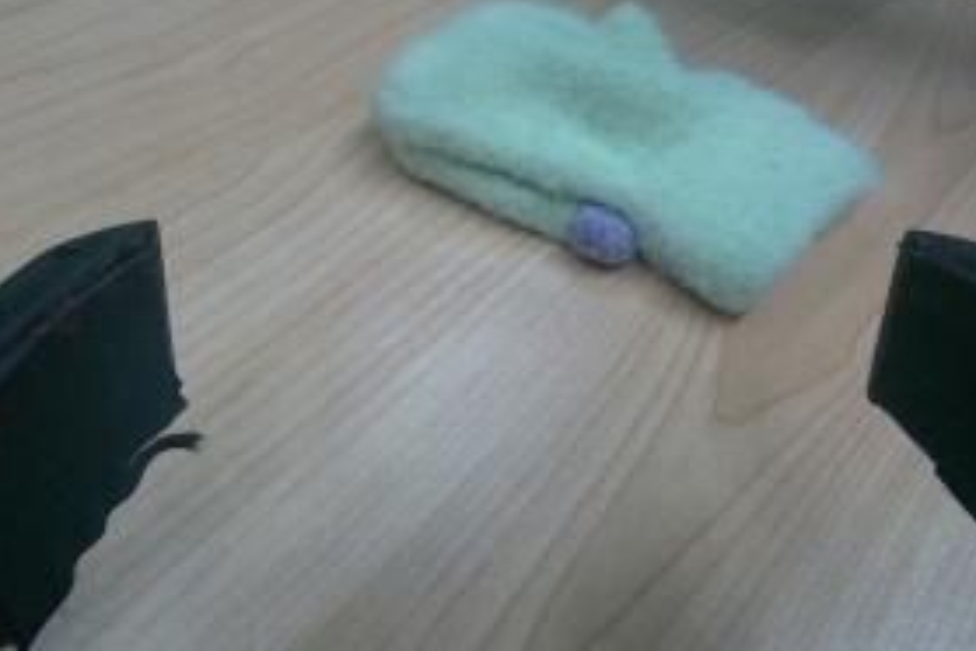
Roughly how long would you say the mitten at pixel (627, 152) is? Answer in centimeters. 11cm
The mitten at pixel (627, 152) is how far from the camera? Answer in centimeters. 18cm
